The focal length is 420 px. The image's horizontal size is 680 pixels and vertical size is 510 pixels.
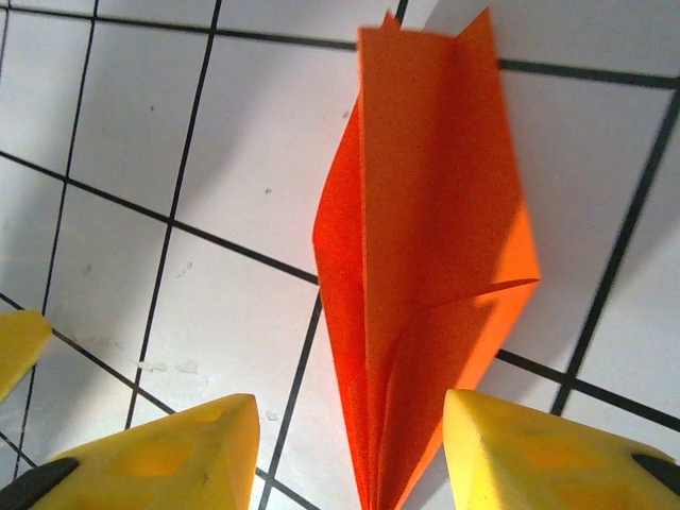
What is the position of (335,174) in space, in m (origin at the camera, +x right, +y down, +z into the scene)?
(-0.002, -0.035, 0.172)

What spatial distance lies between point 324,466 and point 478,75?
0.173 metres

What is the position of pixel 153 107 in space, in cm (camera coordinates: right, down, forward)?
(-10.3, -8.4, 23.1)

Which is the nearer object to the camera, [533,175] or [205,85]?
[533,175]

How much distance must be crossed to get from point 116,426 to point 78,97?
0.675 ft

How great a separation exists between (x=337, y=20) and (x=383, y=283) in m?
0.118

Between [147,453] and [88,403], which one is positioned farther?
[88,403]

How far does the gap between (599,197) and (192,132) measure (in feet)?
0.615

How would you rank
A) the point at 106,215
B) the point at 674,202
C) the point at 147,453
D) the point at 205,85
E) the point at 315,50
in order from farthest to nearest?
the point at 106,215
the point at 205,85
the point at 315,50
the point at 674,202
the point at 147,453

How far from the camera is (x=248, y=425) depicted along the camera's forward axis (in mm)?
86

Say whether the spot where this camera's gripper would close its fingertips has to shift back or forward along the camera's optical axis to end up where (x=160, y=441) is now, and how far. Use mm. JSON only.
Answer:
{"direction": "back", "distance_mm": 22}

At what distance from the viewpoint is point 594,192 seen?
0.453 ft

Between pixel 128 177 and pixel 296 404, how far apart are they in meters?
0.161

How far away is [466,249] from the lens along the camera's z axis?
152 mm

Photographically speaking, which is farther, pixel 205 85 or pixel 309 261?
pixel 205 85

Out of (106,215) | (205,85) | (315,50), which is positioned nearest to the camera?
(315,50)

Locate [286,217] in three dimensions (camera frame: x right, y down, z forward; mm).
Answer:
(-24, -19, 193)

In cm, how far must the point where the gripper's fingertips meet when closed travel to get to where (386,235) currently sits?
6.3

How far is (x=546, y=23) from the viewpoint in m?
0.143

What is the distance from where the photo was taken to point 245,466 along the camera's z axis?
0.085 meters

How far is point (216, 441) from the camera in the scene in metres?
0.070

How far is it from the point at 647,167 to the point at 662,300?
0.042 m

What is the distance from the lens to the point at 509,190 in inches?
5.70

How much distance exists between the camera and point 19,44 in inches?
11.40

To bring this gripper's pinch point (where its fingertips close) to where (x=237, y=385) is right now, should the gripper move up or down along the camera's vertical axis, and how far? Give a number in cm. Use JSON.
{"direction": "down", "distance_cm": 2.8}

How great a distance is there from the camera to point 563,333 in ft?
0.470

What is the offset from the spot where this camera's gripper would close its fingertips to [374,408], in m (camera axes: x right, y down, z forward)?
(0.010, 0.018, 0.054)
